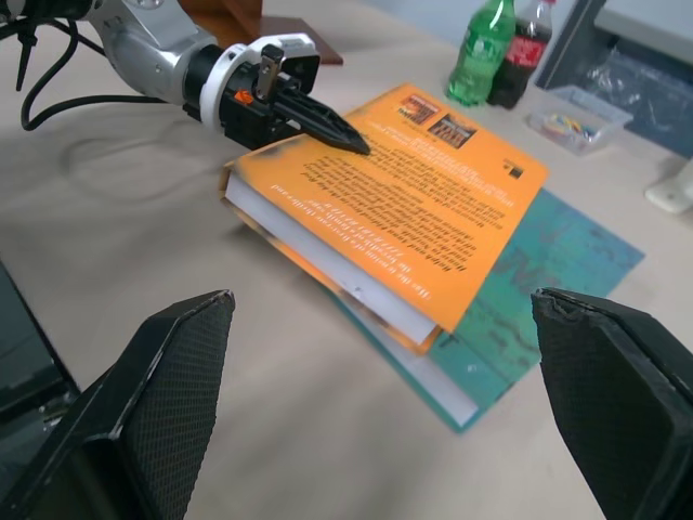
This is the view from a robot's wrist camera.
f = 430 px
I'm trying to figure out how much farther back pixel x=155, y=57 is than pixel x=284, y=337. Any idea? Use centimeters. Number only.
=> 4
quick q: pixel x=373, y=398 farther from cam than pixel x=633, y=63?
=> Nope
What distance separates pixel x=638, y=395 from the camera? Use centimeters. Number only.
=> 6
